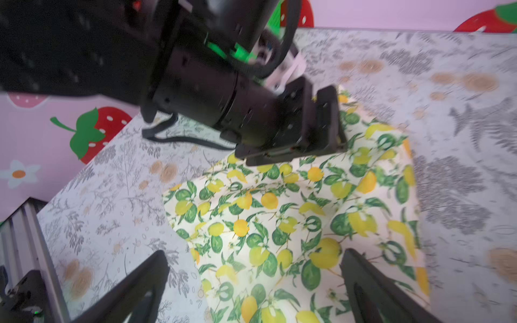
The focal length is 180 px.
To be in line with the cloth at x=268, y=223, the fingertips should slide 0.6 inches right.
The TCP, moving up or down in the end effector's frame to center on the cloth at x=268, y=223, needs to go 3.8 inches down.
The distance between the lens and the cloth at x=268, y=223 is 9.7 inches.
